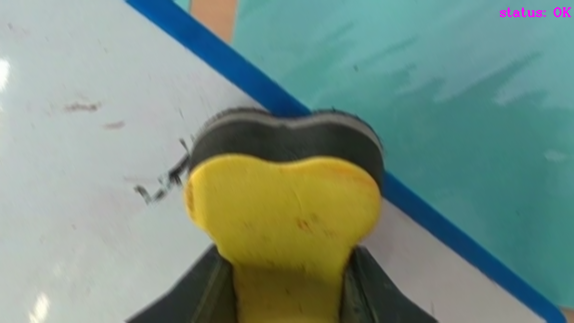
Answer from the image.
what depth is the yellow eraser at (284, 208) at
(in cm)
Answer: 11.4
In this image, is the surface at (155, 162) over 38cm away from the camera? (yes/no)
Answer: no
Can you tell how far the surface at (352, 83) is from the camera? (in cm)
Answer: 27.4
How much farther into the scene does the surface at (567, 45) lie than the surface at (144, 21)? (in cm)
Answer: 9.0
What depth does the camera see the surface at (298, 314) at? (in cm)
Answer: 12.9
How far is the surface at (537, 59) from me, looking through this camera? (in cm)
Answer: 23.8
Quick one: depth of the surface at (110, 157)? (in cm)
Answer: 15.3
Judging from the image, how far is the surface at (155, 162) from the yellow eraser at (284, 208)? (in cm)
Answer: 5.2
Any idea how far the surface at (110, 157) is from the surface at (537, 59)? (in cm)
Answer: 17.2
